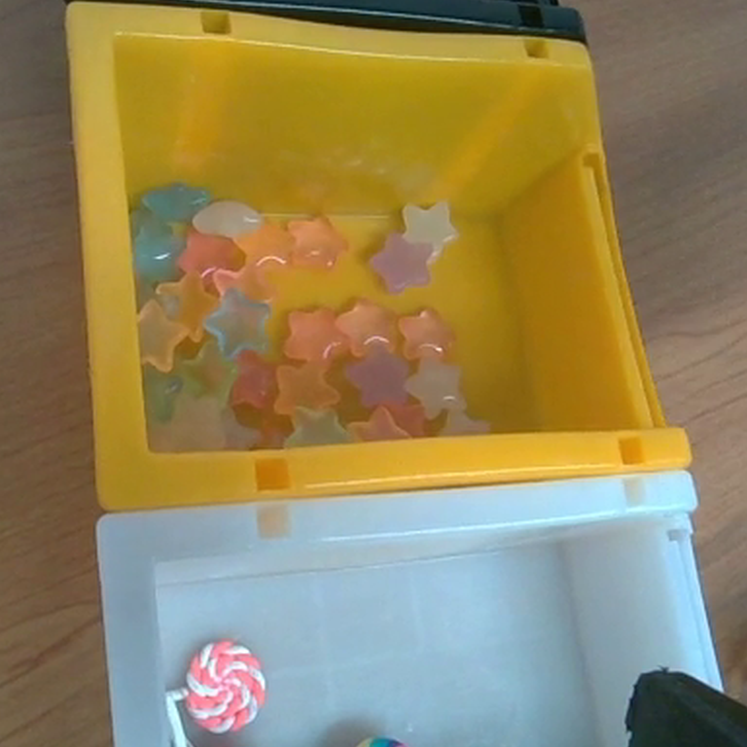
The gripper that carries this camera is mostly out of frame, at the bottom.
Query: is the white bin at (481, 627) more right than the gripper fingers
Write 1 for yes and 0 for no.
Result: 1
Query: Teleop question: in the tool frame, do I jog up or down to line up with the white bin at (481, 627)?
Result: down
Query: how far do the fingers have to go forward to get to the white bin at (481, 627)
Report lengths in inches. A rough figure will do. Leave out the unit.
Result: 5
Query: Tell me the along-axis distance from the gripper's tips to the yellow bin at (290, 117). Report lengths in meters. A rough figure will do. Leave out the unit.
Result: 0.17
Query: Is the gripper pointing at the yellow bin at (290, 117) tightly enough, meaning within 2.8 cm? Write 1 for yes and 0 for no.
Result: 0
